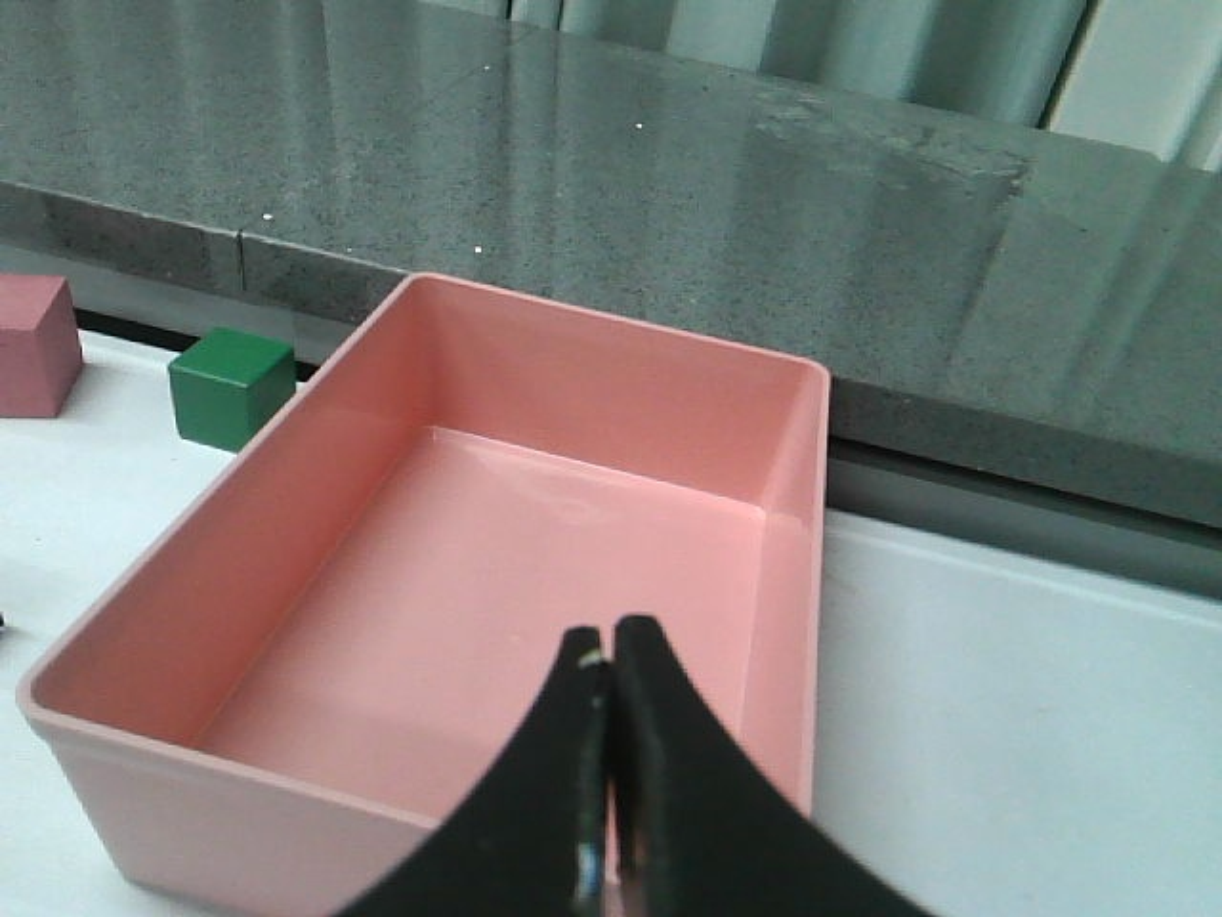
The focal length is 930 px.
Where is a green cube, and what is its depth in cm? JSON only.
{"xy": [235, 377], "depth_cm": 51.8}
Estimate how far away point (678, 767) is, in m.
0.080
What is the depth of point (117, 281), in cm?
59.7
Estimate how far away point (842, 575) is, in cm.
52.2
